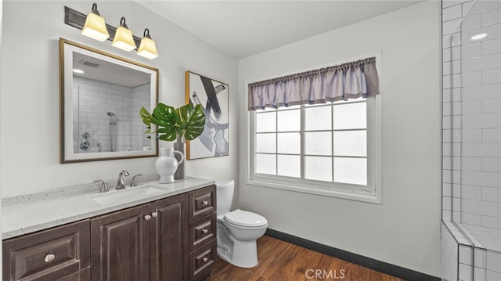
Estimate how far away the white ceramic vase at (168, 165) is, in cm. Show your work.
Endpoints: (170, 147), (170, 183)
Actual size ≈ 29.8 cm
Apparent size = 183 - 147 = 36 px
Focal length ≈ 220 px
Distance from the camera = focal length × actual size / apparent size = 220 × 29.8 / 36 = 182.1 cm
